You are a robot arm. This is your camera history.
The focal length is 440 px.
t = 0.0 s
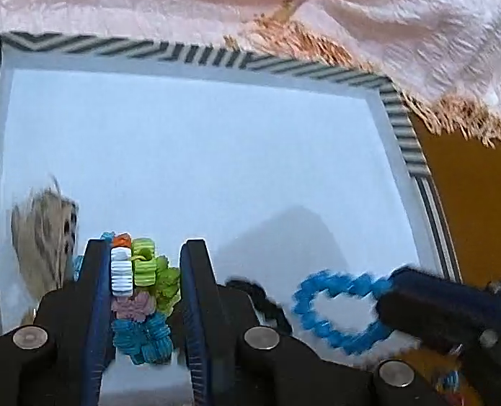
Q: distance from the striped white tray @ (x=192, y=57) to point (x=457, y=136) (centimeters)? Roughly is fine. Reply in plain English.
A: Around 33 centimeters.
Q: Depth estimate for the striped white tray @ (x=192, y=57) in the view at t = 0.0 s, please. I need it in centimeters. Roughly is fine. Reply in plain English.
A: The camera is 30 centimeters from the striped white tray @ (x=192, y=57) in the view at t = 0.0 s.
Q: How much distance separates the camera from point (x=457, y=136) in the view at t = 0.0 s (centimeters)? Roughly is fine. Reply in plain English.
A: The camera is 47 centimeters from point (x=457, y=136) in the view at t = 0.0 s.
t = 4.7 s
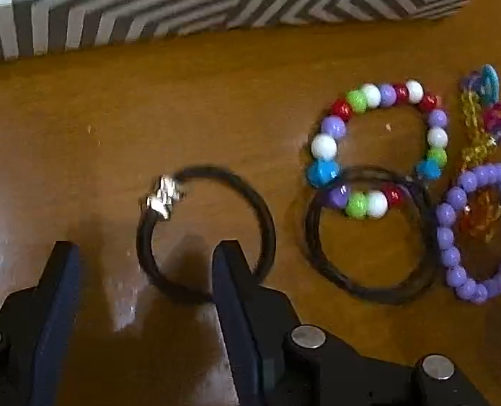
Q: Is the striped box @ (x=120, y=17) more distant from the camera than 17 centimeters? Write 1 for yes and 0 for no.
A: 0
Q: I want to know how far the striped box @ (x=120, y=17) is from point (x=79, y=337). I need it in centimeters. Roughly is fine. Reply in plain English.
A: The distance is about 10 centimeters.
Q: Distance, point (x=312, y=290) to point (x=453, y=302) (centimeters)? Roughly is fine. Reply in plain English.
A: 8 centimeters
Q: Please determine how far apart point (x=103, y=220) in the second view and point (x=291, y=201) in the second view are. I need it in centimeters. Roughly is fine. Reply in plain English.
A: About 7 centimeters.
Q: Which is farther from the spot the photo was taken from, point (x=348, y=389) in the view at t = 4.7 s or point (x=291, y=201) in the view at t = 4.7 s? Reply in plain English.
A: Point (x=291, y=201) in the view at t = 4.7 s is more distant.
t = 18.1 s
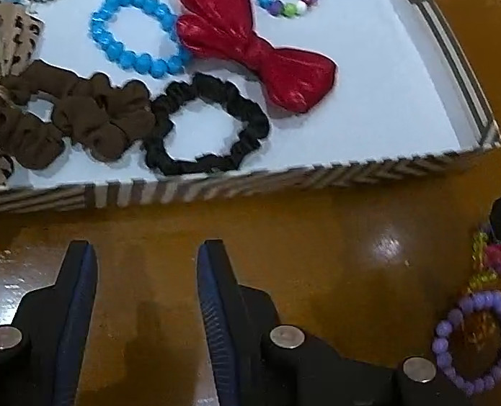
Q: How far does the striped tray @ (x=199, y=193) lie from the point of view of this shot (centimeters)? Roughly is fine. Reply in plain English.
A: Looks like 20 centimeters.
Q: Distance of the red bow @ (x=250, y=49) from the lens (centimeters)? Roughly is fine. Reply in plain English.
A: It's about 24 centimeters away.
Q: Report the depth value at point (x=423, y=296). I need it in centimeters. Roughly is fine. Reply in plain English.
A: 24 centimeters.
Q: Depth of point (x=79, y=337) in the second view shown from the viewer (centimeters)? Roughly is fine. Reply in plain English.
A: Close to 12 centimeters.
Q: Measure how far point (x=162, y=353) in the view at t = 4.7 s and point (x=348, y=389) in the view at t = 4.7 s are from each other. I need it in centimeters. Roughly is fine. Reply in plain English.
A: approx 8 centimeters
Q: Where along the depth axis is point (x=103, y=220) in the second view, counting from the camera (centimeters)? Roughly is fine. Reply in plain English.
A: Roughly 13 centimeters.
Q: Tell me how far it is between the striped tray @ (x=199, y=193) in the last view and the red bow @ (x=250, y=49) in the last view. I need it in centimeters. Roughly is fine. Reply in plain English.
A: ~9 centimeters
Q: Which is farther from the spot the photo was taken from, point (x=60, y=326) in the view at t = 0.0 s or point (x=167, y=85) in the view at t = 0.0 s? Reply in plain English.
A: Point (x=167, y=85) in the view at t = 0.0 s is farther.
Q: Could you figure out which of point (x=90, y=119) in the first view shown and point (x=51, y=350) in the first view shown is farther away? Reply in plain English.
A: The farther one is point (x=90, y=119) in the first view shown.
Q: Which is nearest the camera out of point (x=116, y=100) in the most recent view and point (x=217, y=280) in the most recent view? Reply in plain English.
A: Point (x=217, y=280) in the most recent view is closer to the camera.
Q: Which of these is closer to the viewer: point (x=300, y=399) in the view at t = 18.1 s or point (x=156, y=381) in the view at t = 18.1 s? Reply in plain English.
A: Point (x=300, y=399) in the view at t = 18.1 s, I think.
